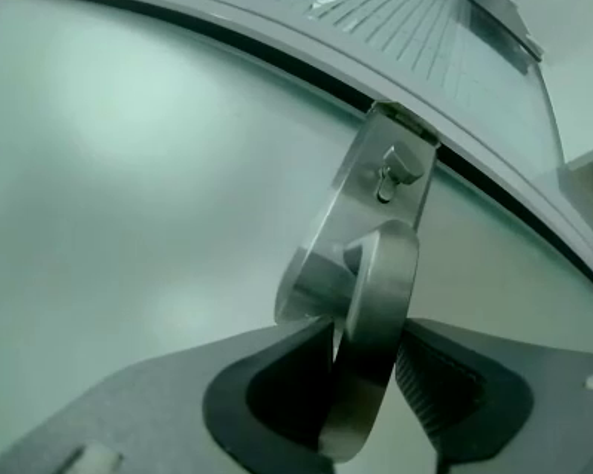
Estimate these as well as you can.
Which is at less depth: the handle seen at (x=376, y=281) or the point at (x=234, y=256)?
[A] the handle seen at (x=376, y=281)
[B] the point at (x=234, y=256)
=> A
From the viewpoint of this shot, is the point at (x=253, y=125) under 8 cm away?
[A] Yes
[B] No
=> B
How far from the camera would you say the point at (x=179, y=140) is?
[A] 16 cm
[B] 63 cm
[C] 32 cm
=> A
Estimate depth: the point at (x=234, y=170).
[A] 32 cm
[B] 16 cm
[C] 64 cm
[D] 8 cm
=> B
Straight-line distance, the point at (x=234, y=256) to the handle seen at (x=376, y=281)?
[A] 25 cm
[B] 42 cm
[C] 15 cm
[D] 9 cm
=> D
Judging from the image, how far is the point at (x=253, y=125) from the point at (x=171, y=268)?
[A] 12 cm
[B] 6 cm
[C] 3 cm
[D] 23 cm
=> A
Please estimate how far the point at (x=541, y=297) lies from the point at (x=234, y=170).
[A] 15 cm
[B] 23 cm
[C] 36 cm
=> C
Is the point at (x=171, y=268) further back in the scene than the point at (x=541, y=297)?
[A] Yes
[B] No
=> B
